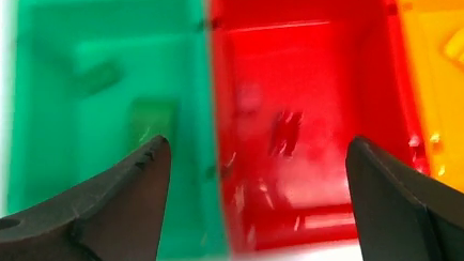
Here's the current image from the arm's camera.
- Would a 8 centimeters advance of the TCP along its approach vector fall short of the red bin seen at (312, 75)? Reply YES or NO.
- YES
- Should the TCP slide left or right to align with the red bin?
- right
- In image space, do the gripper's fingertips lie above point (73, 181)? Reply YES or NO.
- YES
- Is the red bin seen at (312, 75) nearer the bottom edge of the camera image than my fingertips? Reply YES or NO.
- NO
